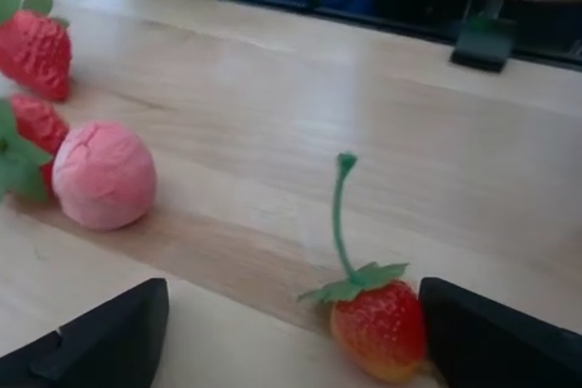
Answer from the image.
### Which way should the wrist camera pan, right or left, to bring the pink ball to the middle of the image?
Left.

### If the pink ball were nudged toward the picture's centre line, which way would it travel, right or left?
Right.

